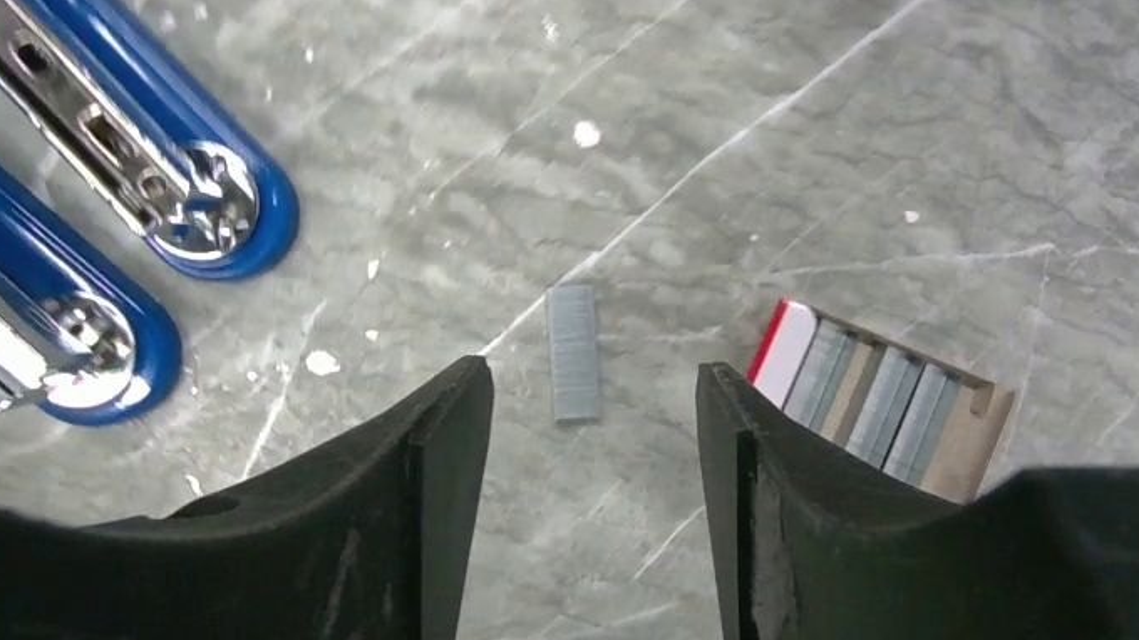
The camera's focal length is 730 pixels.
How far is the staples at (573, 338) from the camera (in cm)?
20.0
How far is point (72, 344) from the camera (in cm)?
17.3
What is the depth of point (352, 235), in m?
0.195
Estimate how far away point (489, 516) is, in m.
0.203
